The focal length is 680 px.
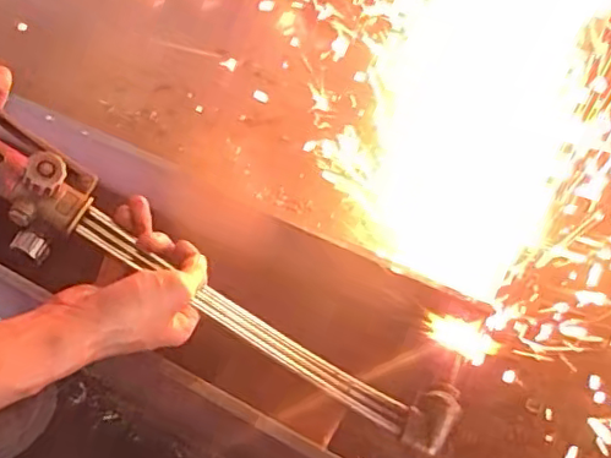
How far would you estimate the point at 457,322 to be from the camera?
1.833 ft

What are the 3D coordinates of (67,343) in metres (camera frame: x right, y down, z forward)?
(-0.139, 0.067, 0.381)

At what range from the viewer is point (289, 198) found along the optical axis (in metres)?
0.708

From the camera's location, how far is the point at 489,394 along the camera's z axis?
112.4 centimetres

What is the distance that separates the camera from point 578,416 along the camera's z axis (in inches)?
43.78

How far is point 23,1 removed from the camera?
90.5 cm

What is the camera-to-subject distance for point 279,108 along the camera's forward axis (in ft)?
2.608

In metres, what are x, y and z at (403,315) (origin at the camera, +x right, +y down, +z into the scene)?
(0.079, 0.073, 0.587)

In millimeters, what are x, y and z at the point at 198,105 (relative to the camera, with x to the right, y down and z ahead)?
(-127, -144, 795)

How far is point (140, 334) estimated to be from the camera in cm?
42.1

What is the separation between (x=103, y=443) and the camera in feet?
1.690

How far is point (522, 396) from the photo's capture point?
3.733 feet

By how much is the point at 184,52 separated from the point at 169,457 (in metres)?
0.527

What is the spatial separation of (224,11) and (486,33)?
66.1cm
